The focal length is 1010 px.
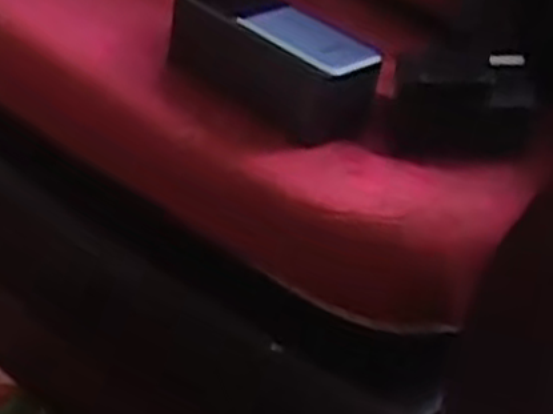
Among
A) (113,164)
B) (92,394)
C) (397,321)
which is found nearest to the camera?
(397,321)

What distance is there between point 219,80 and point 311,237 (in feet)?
0.358

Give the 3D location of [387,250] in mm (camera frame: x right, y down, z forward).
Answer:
(57, 23, 520)

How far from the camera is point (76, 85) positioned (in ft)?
1.977

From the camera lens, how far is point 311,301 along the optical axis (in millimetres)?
566

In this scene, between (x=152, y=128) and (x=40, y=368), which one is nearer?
(x=152, y=128)

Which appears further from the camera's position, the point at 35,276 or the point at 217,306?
the point at 35,276

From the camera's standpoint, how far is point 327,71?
53.8cm

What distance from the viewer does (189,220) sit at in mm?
579

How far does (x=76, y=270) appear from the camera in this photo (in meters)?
0.639

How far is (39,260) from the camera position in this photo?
67.1 centimetres

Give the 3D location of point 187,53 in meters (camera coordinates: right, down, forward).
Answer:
(-0.052, -0.089, 0.588)

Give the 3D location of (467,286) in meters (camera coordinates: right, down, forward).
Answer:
(0.098, 0.041, 0.520)

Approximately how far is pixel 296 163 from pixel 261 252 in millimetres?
55

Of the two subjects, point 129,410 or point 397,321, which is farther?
point 129,410

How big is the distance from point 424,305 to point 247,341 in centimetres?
10.1

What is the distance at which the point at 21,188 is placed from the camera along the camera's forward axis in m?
0.630

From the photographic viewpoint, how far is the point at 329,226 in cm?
52.7

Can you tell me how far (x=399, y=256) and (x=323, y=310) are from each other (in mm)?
64

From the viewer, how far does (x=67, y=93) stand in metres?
0.608

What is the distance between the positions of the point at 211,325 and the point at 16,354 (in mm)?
231

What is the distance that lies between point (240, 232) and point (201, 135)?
58mm

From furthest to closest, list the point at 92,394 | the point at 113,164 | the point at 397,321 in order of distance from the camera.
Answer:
the point at 92,394 → the point at 113,164 → the point at 397,321
